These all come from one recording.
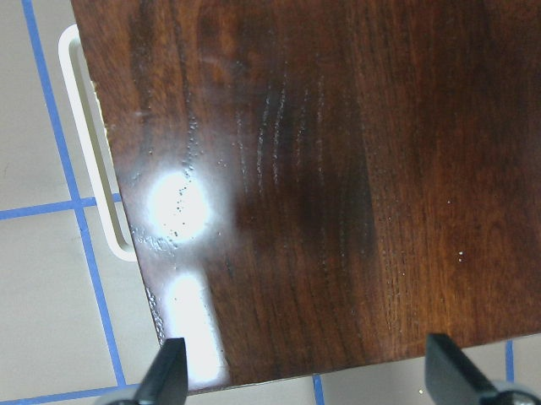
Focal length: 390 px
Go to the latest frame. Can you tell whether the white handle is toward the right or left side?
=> left
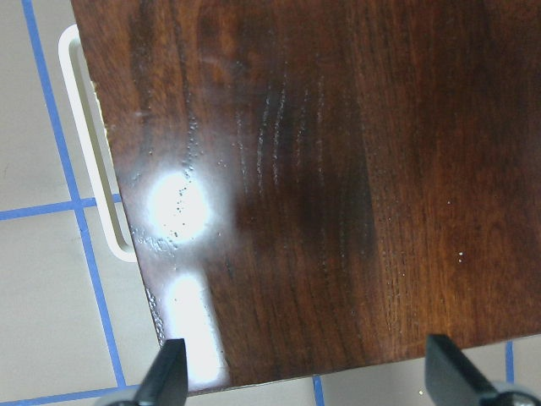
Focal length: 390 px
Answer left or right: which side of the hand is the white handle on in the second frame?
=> left
